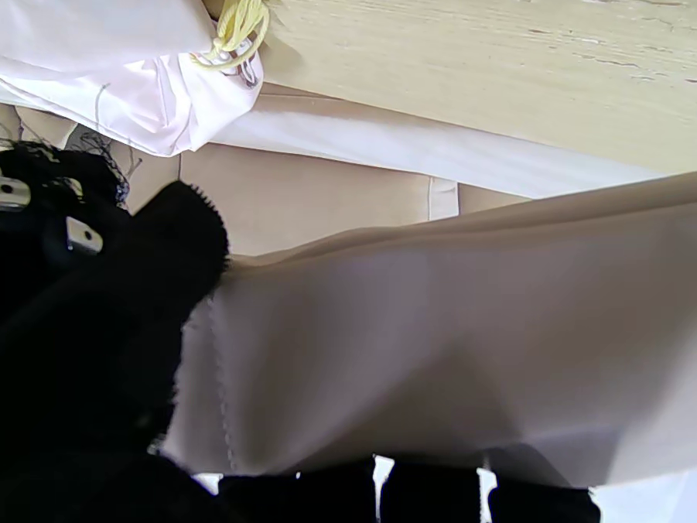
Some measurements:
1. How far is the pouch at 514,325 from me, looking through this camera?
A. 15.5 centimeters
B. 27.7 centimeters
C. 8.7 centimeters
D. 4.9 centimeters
C
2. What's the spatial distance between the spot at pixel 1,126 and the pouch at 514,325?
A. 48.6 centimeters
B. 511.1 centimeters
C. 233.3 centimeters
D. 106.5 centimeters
D
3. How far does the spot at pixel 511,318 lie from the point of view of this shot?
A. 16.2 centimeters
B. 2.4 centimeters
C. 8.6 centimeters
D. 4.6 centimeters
C
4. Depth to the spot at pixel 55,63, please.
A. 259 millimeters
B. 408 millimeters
A
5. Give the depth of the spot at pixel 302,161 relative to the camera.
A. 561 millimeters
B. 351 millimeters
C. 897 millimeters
A
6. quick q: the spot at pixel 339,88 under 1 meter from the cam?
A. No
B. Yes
B
